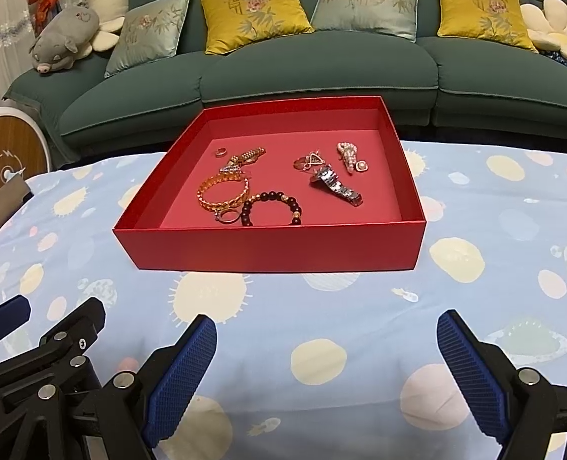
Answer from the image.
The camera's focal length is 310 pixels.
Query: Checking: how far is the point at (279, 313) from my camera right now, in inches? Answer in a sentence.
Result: In this image, the depth of the point at (279, 313) is roughly 8.3 in.
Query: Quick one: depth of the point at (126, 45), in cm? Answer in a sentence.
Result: Relative to the camera, the point at (126, 45) sits at a depth of 109.0 cm.
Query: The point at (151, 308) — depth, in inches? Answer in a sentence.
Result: The z-distance from the camera to the point at (151, 308) is 9.0 in.
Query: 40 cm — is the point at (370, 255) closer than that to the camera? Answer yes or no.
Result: Yes.
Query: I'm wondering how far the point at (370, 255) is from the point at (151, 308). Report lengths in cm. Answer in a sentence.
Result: The straight-line distance between the point at (151, 308) and the point at (370, 255) is 17.5 cm.
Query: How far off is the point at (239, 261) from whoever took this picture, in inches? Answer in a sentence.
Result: The depth of the point at (239, 261) is 9.0 in.
